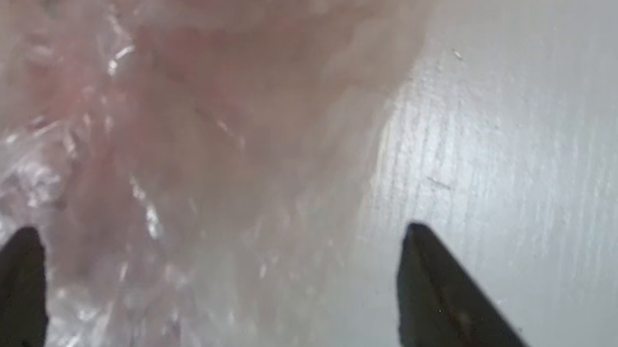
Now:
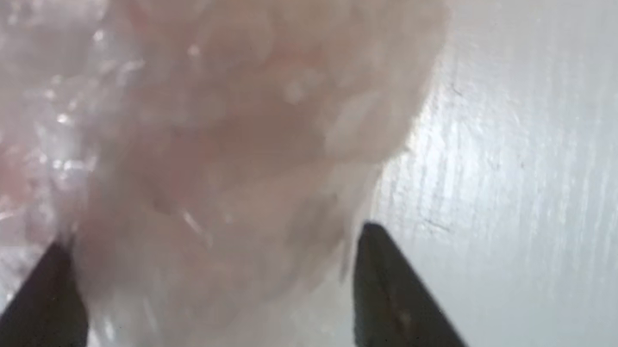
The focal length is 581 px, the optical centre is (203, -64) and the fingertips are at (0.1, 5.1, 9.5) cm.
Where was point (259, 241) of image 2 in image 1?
[281, 149]
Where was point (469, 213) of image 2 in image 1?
[468, 170]
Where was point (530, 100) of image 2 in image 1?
[524, 61]
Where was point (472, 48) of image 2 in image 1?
[472, 14]
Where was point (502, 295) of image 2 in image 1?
[500, 249]
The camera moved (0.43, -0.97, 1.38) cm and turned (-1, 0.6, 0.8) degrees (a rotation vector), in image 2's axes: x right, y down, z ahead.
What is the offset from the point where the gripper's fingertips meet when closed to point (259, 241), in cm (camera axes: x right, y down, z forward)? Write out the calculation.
Match in image 1: (281, 149)
Lens distortion: small
Corrected for the turn = (281, 149) rotated by (1, -0.6, -0.8) degrees = (277, 136)
Disparity in y = 136 - 241 = -105 px
Pixels from centre = 136 - (-64) = 200 px
Depth = (focal length × move down - pixels from centre × move ahead) / disparity = (581 × (-0.97) - 200 × 1.38) / (-105) = (-563.57 - 276) / (-105) = -839.57 / (-105) = 8.0 cm
Right of the camera ≈ 0.8 cm
Down from the camera ≈ 3.9 cm
From the fingertips = (right, down, depth) - fingertips = (0.8, 3.9, 8.0) - (0.1, 5.1, 9.5) = (0.7, -1.2, -1.5) cm
If I closed now, would that point be between the fingertips? maybe
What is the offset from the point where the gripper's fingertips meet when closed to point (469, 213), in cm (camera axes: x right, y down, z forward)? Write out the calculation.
Match in image 1: (468, 170)
Lens distortion: small
Corrected for the turn = (468, 170) rotated by (1, -0.6, -0.8) degrees = (462, 154)
Disparity in y = 154 - 213 = -59 px
Pixels from centre = 154 - (-64) = 218 px
Depth = (focal length × move down - pixels from centre × move ahead) / disparity = (581 × (-0.97) - 218 × 1.38) / (-59) = (-563.57 - 300.84) / (-59) = -864.41 / (-59) = 14.7 cm
Right of the camera ≈ 6.7 cm
Down from the camera ≈ 6.6 cm
From the fingertips = (right, down, depth) - fingertips = (6.7, 6.6, 14.7) - (0.1, 5.1, 9.5) = (6.6, 1.5, 5.2) cm
If I closed now, would that point be between the fingertips? no
